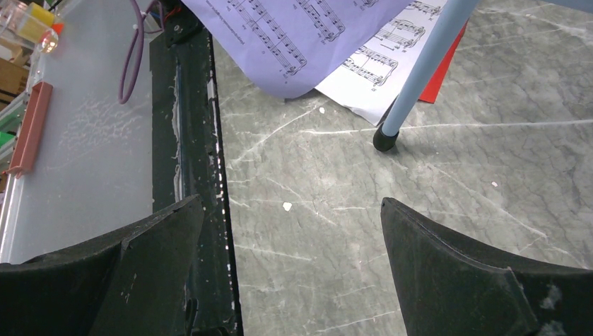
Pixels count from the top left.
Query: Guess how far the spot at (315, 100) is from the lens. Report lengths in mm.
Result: 332
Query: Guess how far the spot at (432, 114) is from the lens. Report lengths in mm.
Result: 268
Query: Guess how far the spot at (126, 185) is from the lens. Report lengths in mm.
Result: 450
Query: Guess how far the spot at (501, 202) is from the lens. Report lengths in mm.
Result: 226
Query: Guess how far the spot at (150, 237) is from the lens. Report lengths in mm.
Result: 100
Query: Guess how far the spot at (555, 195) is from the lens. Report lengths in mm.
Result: 212
